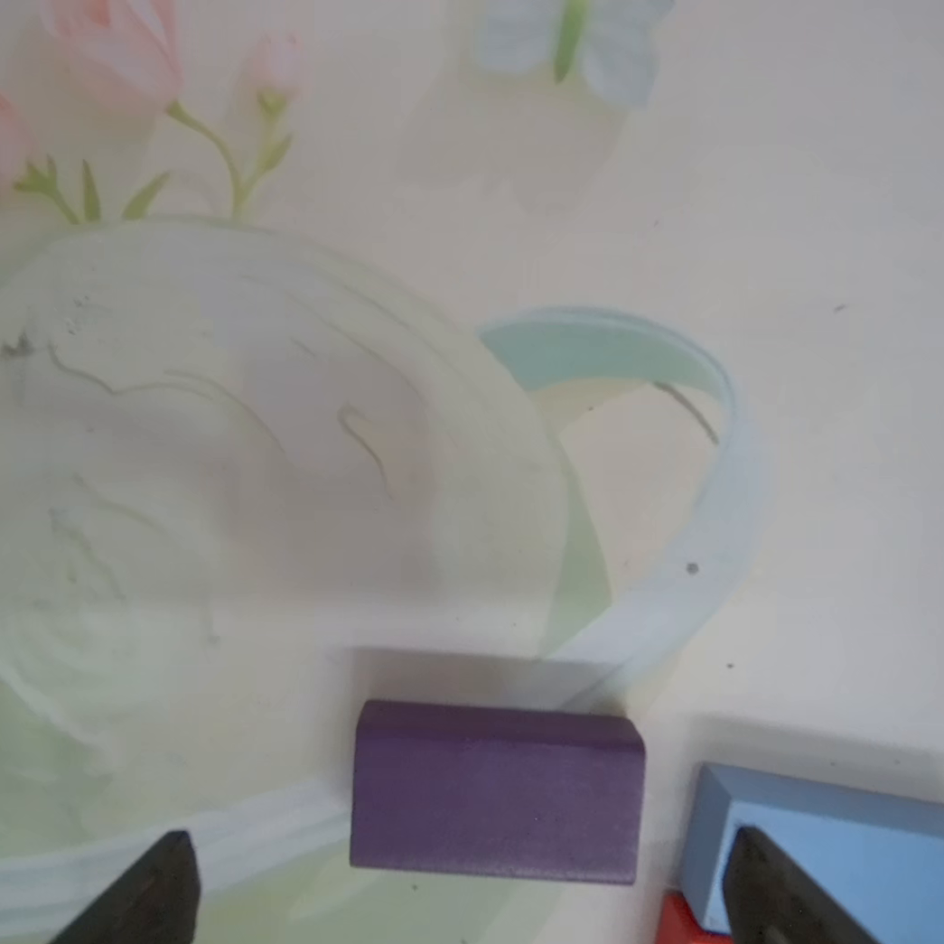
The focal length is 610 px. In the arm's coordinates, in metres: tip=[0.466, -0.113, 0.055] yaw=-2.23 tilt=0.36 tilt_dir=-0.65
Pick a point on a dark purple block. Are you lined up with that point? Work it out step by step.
Dark purple block: at (497, 792)
Going straight down, the gripper lands at: (470, 765)
Gap right in the picture ≈ 0.005 m
Gap up in the picture ≈ -0.005 m
Picture right, in the arm's axes = (cos(yaw), sin(yaw)) = (cos(-2.23), sin(-2.23)) = (-0.612, -0.790)
Picture up, in the arm's axes = (-sin(yaw), cos(yaw)) = (0.790, -0.612)
Move = gap right × picture right + gap up × picture up = 0.005 × (-0.612, -0.790) + (-0.005) × (0.790, -0.612) = (-0.007, -0.001) m
Goal = tip + move = (0.466, -0.113) + (-0.007, -0.001) = (0.459, -0.114) m
Distance to move = √((-0.007)² + (-0.001)²) = 0.007 m
Lined up (within 0.02 m)? 0.007 < 0.02, so yes
